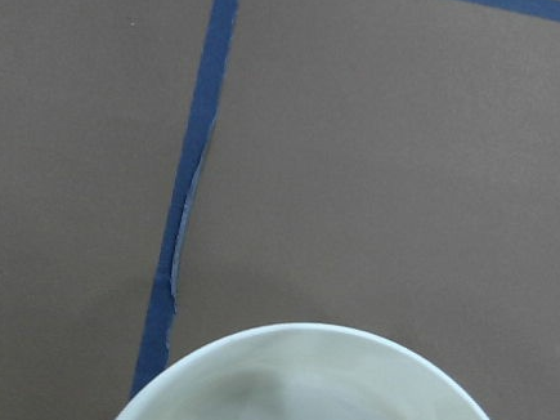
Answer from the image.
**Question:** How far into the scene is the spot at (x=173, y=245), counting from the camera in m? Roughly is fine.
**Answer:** approx. 0.20m

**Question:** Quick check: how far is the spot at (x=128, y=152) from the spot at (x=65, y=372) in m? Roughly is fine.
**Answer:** approx. 0.08m

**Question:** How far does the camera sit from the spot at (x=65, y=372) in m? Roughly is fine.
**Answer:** approx. 0.19m

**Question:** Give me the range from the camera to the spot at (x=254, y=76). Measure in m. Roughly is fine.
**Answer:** approx. 0.22m

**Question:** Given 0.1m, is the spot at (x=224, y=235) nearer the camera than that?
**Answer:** no

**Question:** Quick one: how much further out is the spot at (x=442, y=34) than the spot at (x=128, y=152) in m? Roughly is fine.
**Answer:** approx. 0.03m

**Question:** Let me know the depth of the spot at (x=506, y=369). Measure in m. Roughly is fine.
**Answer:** approx. 0.21m

